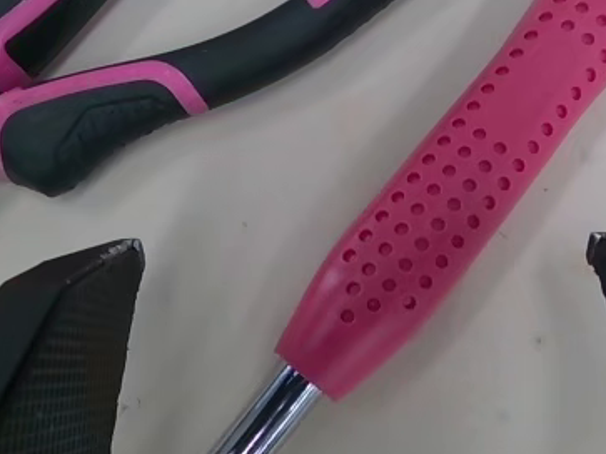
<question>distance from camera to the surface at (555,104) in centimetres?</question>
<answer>12.0 centimeters</answer>
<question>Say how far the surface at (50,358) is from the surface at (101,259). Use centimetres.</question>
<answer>2.1 centimeters</answer>
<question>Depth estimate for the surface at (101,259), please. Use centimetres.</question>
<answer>8.7 centimeters</answer>
